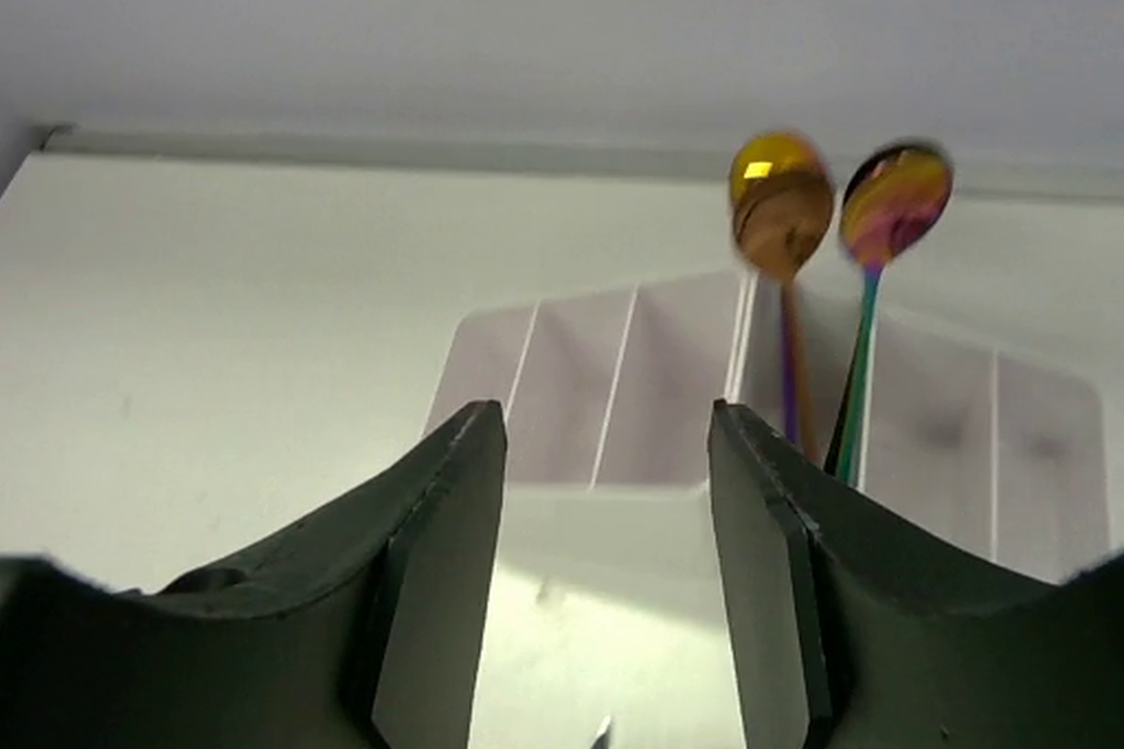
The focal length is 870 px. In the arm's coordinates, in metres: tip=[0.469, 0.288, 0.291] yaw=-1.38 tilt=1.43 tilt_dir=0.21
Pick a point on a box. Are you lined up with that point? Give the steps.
Box: pixel (633, 414)
Going straight down, the gripper lands at: (710, 691)
Error right in the picture ≈ -0.020 m
Error up in the picture ≈ 0.092 m
Picture right, in the arm's axes = (cos(yaw), sin(yaw)) = (cos(-1.38), sin(-1.38)) = (0.190, -0.982)
Picture up, in the arm's axes = (-sin(yaw), cos(yaw)) = (0.982, 0.190)
Move = error right × picture right + error up × picture up = -0.020 × (0.190, -0.982) + 0.092 × (0.982, 0.190) = (0.087, 0.037) m
Goal = tip + move = (0.469, 0.288) + (0.087, 0.037) = (0.556, 0.325) m
Distance to move = √(0.087² + 0.037²) = 0.095 m
Lined up (within 0.02 m)? 0.095 ≥ 0.02, so no
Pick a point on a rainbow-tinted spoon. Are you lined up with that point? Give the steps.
Rainbow-tinted spoon: pixel (896, 198)
Going straight down, the gripper lands at: (710, 691)
Error right in the picture ≈ 0.083 m
Error up in the picture ≈ 0.126 m
Picture right, in the arm's axes = (cos(yaw), sin(yaw)) = (cos(-1.38), sin(-1.38)) = (0.190, -0.982)
Picture up, in the arm's axes = (-sin(yaw), cos(yaw)) = (0.982, 0.190)
Move = error right × picture right + error up × picture up = 0.083 × (0.190, -0.982) + 0.126 × (0.982, 0.190) = (0.140, -0.058) m
Goal = tip + move = (0.469, 0.288) + (0.140, -0.058) = (0.609, 0.230) m
Distance to move = √(0.140² + (-0.058)²) = 0.152 m
Lined up (within 0.02 m)? 0.152 ≥ 0.02, so no
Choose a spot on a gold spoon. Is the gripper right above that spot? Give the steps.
Gold spoon: pixel (780, 205)
Going straight down, the gripper lands at: (710, 691)
Error right in the picture ≈ 0.045 m
Error up in the picture ≈ 0.131 m
Picture right, in the arm's axes = (cos(yaw), sin(yaw)) = (cos(-1.38), sin(-1.38)) = (0.190, -0.982)
Picture up, in the arm's axes = (-sin(yaw), cos(yaw)) = (0.982, 0.190)
Move = error right × picture right + error up × picture up = 0.045 × (0.190, -0.982) + 0.131 × (0.982, 0.190) = (0.137, -0.019) m
Goal = tip + move = (0.469, 0.288) + (0.137, -0.019) = (0.606, 0.269) m
Distance to move = √(0.137² + (-0.019)²) = 0.138 m
Lined up (within 0.02 m)? 0.138 ≥ 0.02, so no
